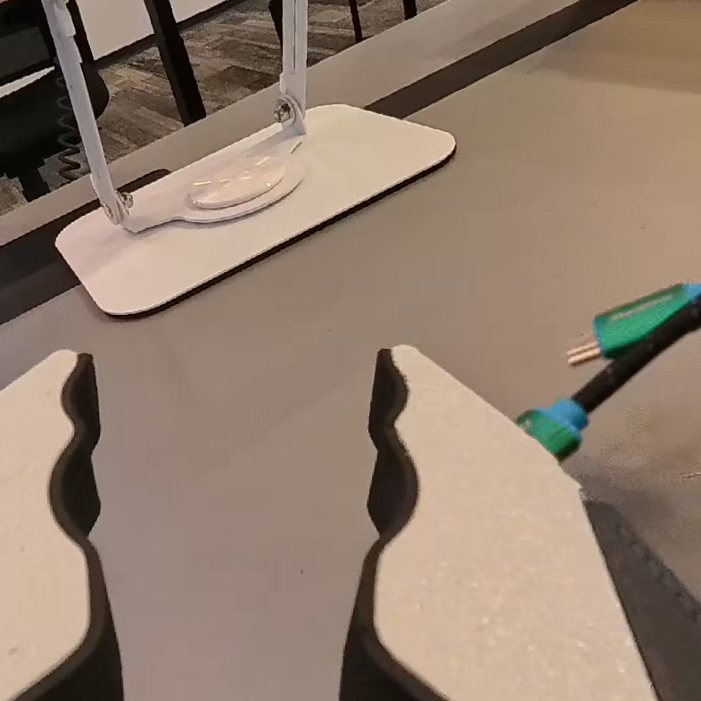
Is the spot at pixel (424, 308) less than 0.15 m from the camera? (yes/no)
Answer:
No
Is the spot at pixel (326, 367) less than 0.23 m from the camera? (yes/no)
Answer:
No
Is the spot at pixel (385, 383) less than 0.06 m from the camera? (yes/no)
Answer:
No
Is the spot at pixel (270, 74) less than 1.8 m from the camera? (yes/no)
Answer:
No
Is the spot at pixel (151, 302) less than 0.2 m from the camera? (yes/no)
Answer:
No
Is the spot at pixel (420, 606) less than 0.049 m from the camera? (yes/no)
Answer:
No
